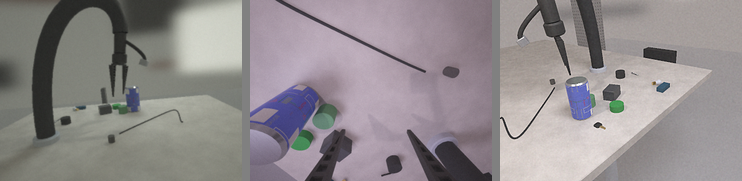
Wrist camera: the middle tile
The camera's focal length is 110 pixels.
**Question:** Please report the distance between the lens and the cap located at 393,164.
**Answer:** 31.2 cm.

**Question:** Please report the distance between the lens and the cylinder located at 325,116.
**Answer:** 21.2 cm.

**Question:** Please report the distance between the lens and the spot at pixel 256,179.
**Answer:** 167.0 cm.

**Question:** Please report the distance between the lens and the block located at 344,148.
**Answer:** 25.2 cm.

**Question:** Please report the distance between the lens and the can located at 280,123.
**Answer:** 12.7 cm.

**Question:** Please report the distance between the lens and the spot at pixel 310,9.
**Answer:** 17.1 cm.

